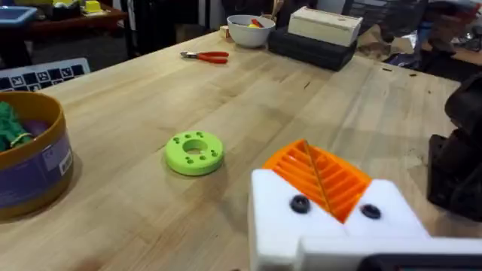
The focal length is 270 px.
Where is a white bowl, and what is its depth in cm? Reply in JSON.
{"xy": [250, 30], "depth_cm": 81.7}
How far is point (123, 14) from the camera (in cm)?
152.7
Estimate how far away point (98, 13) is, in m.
1.450
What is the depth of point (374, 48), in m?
1.081
